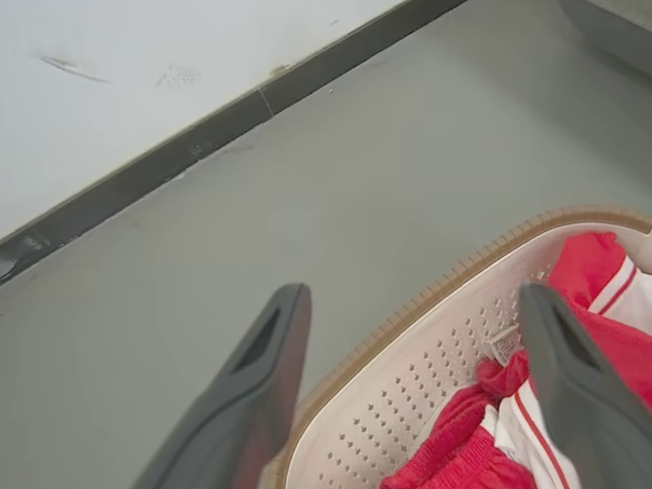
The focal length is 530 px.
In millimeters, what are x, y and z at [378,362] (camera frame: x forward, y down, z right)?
(322, 73, 32)

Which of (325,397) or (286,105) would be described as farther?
(286,105)

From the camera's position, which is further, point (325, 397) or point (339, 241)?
point (339, 241)

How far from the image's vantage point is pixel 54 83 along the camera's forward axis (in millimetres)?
595

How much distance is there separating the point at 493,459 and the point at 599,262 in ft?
0.484

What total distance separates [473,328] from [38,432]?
1.485 feet

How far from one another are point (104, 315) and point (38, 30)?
0.294 metres

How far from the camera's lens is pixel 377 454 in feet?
1.234

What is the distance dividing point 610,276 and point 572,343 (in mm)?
261

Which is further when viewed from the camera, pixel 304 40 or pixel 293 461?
pixel 304 40

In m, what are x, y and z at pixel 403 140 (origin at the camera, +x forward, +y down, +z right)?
(0.633, -0.126, 0.094)

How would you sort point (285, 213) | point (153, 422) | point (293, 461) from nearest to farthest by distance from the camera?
point (293, 461)
point (153, 422)
point (285, 213)

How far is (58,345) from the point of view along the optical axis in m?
0.618

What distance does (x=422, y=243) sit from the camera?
0.541 m

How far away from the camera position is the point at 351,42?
71.3 cm

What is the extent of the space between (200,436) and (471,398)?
0.346 m

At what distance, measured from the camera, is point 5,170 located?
63.0cm

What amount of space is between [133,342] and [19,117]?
261mm

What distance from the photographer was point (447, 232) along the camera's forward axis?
0.539 meters

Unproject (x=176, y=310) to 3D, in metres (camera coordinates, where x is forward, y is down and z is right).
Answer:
(0.595, 0.071, -0.156)

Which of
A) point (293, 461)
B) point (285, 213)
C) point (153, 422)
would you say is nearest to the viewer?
point (293, 461)

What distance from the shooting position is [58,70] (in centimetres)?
58.9

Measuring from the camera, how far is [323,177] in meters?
0.640
